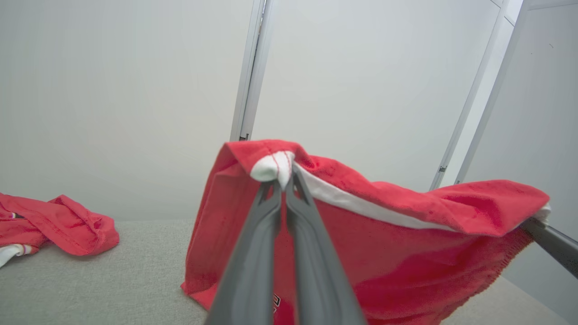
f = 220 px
the camera and point (x=448, y=151) less than 200cm apart? True or false? Answer: True.
What's the range from the camera to point (x=398, y=15) in cm? Round it. Number only. Answer: 78
Which lies at a shorter distance from the camera: point (x=467, y=208) or point (x=79, y=188)? Answer: point (x=467, y=208)
So how far away from us is the garment @ (x=406, y=234) in this picture in cm? Round it. Number only. Answer: 15
Tell me the distance from the viewpoint to point (x=117, y=159). Measure in cm. Round it. Number only. Answer: 60
how far past point (x=411, y=213) is point (x=408, y=314), depth-wise
Measure in cm. Round it. Number only. Answer: 7
how far between point (x=448, y=151) and the garment @ (x=406, y=234)
Measure in cm. Round it. Number only. Answer: 118
